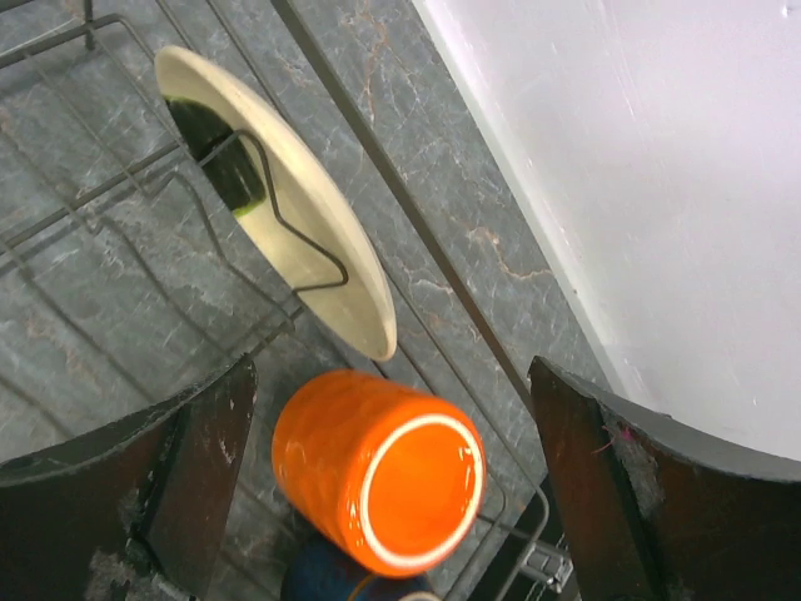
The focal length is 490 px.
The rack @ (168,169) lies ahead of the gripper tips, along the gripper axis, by 144 millimeters.
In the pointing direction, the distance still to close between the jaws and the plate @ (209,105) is 110 millimeters.
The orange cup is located 78 millimeters from the end effector's fingertips.
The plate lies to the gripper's left.
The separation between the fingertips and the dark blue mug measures 161 millimeters.
